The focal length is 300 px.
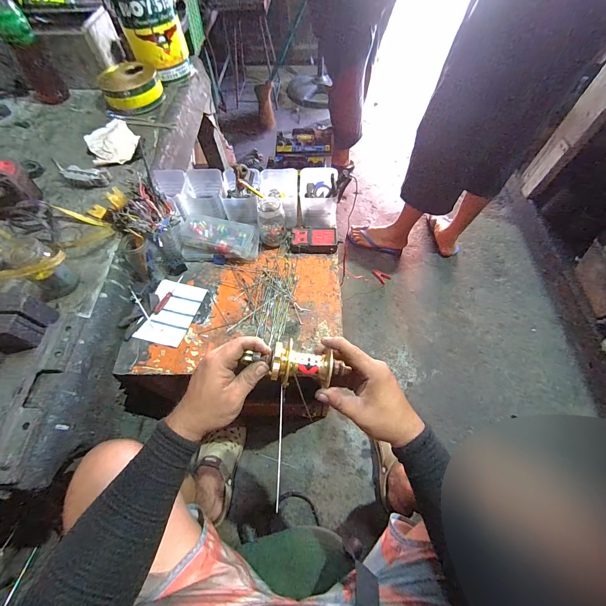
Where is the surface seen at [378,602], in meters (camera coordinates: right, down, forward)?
(0.105, 0.415, 0.415)

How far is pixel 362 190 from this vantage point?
148.2 cm

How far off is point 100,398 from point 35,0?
1242mm

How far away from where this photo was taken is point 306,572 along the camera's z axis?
0.54 m

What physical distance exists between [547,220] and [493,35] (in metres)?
0.89

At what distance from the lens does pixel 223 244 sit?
67.1 cm

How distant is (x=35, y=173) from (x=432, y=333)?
1.30m

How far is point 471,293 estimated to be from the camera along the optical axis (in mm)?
1220

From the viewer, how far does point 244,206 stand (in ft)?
2.26

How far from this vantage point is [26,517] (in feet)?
2.32

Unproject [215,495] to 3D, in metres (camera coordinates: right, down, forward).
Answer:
(-0.226, 0.500, 0.776)

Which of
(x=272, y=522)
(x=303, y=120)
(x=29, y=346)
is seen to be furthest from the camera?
(x=303, y=120)

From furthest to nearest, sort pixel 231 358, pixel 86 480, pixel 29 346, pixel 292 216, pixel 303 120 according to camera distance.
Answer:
1. pixel 303 120
2. pixel 292 216
3. pixel 29 346
4. pixel 86 480
5. pixel 231 358

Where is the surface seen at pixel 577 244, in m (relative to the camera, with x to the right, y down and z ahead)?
(1.066, -0.227, 1.163)

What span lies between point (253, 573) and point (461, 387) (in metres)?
0.82

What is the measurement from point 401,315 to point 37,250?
3.424 feet

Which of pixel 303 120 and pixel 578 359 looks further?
pixel 303 120

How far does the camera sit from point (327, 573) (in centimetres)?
53.2

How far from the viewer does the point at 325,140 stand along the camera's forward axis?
4.528 ft

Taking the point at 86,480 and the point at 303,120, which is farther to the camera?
the point at 303,120

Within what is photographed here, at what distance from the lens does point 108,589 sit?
333 mm

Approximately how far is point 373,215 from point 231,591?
136.1 centimetres

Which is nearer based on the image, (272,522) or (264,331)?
(264,331)
